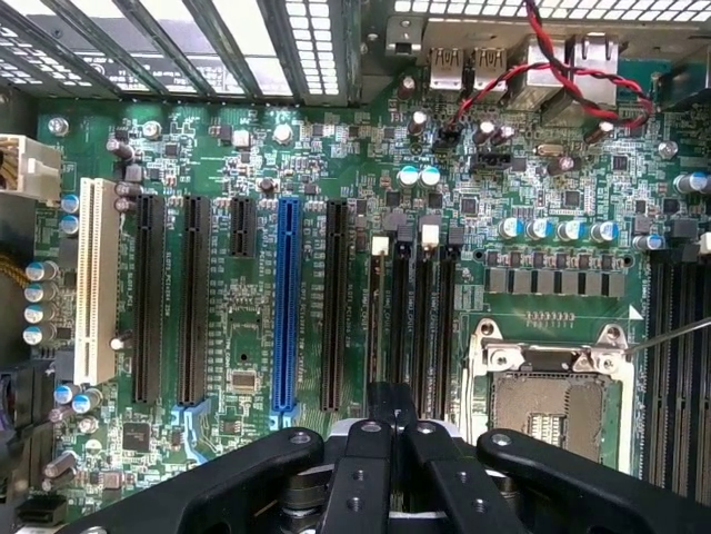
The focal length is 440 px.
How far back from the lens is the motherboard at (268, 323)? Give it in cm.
The motherboard at (268, 323) lies at roughly 19.5 cm from the camera.
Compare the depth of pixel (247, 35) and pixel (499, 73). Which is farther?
Out of pixel (247, 35) and pixel (499, 73), the one further from the camera is pixel (499, 73).
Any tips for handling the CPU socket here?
Keep the gripper off the contacts inside it and only move the metal lever or frame gently.
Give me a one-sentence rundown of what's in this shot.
A black gripper is in front of a green computer motherboard in a metal case, with expansion slots, memory slots, a CPU socket and a twisted red and black wire visible.
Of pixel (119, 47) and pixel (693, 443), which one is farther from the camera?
Of the pair pixel (693, 443) and pixel (119, 47), the one farther out is pixel (693, 443).
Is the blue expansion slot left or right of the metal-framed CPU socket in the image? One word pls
Left
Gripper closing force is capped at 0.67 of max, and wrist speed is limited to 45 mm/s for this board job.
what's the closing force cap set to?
0.67 of max
